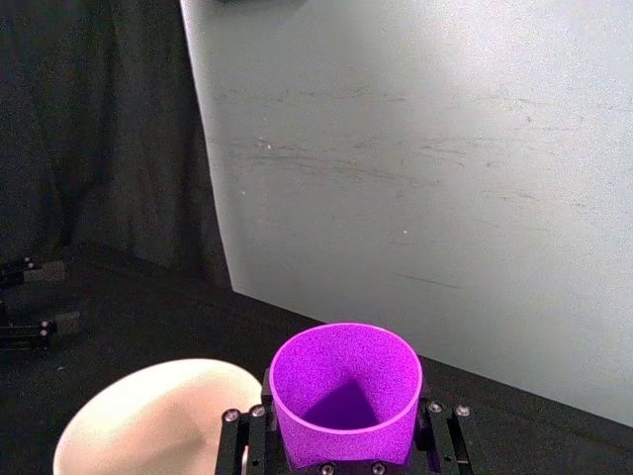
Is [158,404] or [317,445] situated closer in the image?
[317,445]

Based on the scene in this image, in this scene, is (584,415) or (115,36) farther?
(115,36)

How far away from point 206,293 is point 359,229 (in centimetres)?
34.0

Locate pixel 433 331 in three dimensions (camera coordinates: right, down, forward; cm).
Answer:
(23.3, 18.4, 77.0)

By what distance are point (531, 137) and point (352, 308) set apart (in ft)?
1.582

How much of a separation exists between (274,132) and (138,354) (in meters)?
0.540

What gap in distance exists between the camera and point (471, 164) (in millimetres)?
642

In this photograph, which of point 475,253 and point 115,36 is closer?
point 475,253

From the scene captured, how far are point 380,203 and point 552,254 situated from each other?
0.301m

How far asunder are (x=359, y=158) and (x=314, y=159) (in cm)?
10.4

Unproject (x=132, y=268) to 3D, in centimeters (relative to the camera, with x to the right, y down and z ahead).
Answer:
(-32.5, 5.4, 68.6)

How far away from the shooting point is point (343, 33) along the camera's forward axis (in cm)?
69.6

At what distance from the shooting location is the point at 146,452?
302 millimetres

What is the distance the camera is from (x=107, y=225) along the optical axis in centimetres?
88.7

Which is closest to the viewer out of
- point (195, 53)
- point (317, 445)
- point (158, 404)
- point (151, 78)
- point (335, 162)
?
point (317, 445)

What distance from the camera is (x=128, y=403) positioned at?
0.298 m

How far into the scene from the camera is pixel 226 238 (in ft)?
3.349

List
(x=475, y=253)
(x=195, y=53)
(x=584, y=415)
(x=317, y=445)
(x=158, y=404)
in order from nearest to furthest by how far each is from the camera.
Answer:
1. (x=317, y=445)
2. (x=158, y=404)
3. (x=584, y=415)
4. (x=475, y=253)
5. (x=195, y=53)

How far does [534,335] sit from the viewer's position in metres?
0.667

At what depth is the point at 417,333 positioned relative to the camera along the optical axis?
0.790 metres

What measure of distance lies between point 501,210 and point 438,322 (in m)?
0.251

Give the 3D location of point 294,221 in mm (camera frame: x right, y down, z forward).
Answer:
(-49, -38, 879)

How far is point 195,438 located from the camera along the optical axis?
1.046 feet
